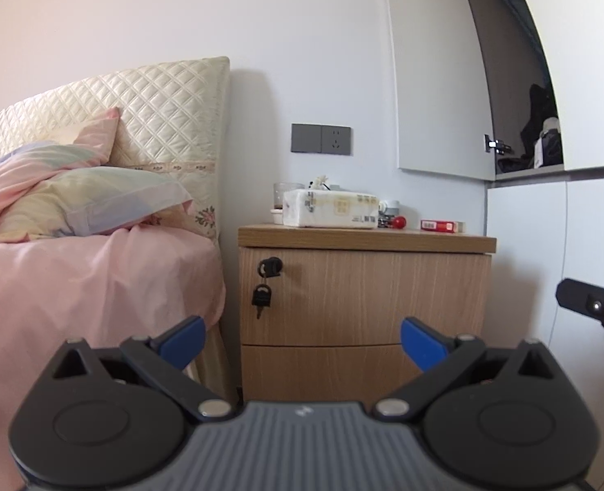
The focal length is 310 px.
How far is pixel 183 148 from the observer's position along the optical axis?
2.162 ft

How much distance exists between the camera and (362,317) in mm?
409

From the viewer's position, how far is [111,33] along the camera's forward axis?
2.360 feet

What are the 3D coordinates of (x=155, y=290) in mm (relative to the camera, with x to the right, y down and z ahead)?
(-176, 54, 330)

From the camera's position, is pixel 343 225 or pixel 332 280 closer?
pixel 332 280

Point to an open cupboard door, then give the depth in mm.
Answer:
(439, 99), 777 mm

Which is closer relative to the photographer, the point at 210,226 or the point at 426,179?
the point at 210,226

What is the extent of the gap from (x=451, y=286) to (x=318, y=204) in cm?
23.4

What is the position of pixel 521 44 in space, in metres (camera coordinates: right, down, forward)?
(0.846, -0.785, 0.733)

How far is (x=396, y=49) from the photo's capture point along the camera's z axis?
75.9 centimetres

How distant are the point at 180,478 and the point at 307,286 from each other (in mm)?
366

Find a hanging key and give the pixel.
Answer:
(264, 291)

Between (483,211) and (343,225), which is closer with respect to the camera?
(343,225)

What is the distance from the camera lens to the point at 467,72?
30.11 inches

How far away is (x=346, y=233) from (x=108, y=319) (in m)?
0.293

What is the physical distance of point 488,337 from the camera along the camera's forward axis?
782mm

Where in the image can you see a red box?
(441, 225)

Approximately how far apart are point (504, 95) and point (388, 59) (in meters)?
0.430

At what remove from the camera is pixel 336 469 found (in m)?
0.041

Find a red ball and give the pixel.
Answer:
(399,221)

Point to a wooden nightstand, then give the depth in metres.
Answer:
(366, 295), 0.406 metres

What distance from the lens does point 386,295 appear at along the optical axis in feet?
1.339

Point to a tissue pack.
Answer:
[331,213]
